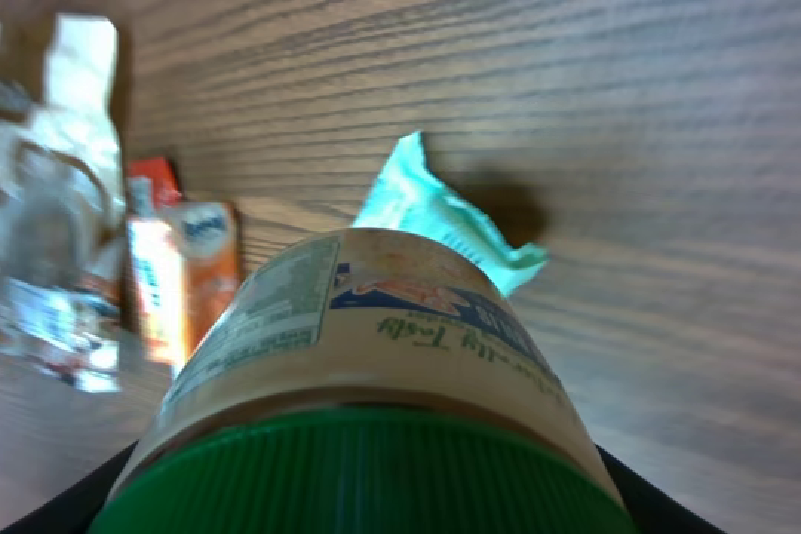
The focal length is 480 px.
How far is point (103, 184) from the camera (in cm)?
28.9
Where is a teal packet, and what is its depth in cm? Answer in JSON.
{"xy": [411, 205], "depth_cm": 19.4}
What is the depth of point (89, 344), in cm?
29.6
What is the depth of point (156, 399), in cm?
33.0
